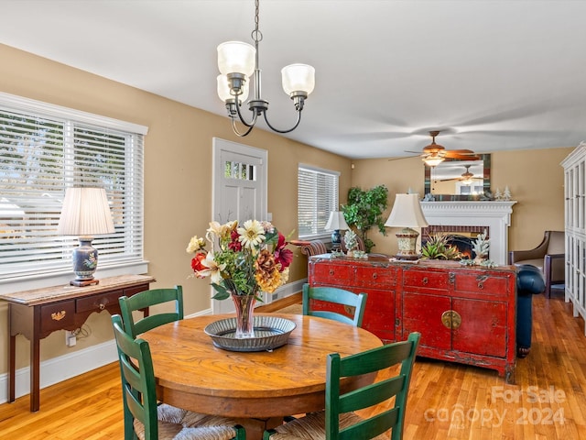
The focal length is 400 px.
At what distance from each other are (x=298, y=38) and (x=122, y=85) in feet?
5.92

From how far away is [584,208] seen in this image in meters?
4.48

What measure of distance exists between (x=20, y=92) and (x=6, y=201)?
769 mm

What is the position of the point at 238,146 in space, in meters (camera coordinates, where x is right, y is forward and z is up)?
(-0.67, 4.93, 0.91)

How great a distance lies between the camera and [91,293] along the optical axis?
286 cm

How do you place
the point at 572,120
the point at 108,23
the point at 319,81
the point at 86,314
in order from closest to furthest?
the point at 108,23
the point at 86,314
the point at 319,81
the point at 572,120

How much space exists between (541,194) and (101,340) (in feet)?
22.9

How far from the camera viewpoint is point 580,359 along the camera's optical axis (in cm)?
353

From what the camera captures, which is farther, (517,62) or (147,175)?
(147,175)

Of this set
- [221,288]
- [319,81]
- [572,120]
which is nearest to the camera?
[221,288]

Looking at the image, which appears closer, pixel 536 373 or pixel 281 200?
pixel 536 373

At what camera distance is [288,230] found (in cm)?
609

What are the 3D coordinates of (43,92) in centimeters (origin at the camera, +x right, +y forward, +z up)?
(-183, 295, 94)

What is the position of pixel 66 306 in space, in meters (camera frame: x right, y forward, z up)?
(-1.54, 2.72, -0.59)

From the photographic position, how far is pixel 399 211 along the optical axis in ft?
11.6

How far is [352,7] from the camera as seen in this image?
2.18 m

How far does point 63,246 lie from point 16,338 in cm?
72

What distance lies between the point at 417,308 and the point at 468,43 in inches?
80.5

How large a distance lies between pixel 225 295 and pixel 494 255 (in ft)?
22.0

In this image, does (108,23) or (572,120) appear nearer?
(108,23)

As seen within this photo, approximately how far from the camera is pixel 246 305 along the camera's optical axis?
5.49ft

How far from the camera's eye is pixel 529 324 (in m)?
3.39

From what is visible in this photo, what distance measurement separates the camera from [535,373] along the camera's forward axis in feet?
10.6
